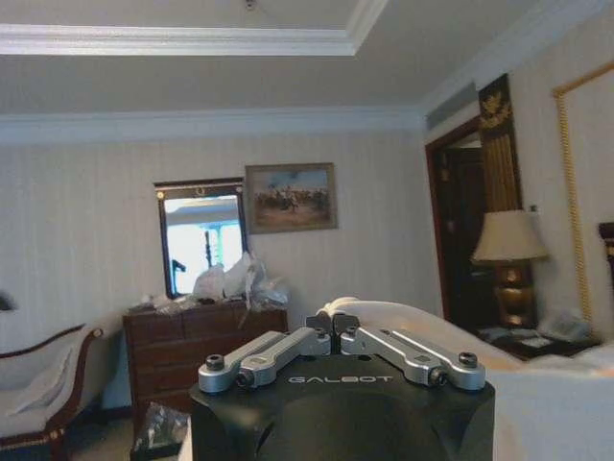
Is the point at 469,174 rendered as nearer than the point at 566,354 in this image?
No

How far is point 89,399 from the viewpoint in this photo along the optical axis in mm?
2487

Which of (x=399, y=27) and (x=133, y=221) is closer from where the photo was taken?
(x=399, y=27)

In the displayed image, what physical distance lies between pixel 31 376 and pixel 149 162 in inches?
73.53

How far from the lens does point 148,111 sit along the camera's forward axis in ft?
10.337

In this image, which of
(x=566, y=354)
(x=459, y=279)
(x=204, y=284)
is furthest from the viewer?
(x=459, y=279)

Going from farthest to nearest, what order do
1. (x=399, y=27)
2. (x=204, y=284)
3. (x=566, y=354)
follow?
1. (x=204, y=284)
2. (x=399, y=27)
3. (x=566, y=354)

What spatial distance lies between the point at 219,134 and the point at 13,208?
172.8 centimetres

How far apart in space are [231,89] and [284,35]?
2.198 ft

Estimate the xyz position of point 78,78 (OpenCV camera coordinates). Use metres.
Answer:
(-1.531, -1.038, 2.482)

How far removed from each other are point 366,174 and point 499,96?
1.306 m

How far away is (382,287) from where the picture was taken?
3.561 m

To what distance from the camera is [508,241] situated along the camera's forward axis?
7.425 feet

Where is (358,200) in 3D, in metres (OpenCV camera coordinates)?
(0.461, -0.328, 3.561)

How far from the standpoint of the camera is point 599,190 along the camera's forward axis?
2002 mm

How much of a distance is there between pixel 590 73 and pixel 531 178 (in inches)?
26.07

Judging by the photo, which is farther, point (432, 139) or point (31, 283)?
point (432, 139)

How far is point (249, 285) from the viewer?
2.796 meters

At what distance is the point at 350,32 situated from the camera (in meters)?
2.488

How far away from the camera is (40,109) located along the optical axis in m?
2.901

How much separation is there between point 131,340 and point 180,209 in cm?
111.3

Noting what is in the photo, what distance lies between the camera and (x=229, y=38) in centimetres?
237.3

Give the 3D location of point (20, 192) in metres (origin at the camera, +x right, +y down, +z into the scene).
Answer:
(-2.302, -0.339, 2.987)
